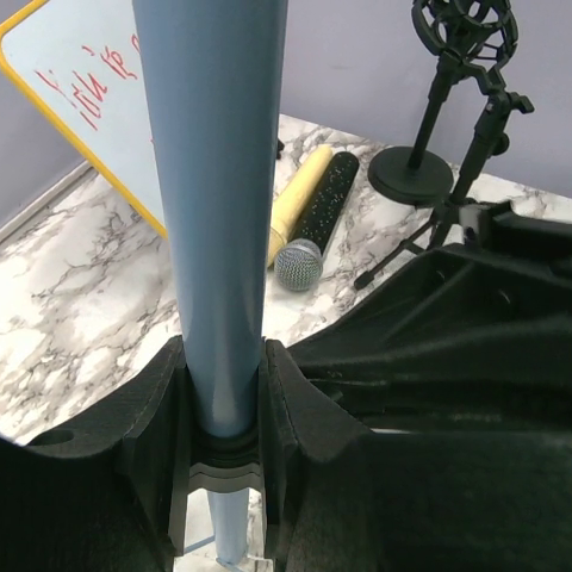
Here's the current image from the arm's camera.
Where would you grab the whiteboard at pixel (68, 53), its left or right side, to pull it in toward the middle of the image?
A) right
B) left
A) right
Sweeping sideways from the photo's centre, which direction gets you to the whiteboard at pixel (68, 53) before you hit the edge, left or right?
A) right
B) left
B) left
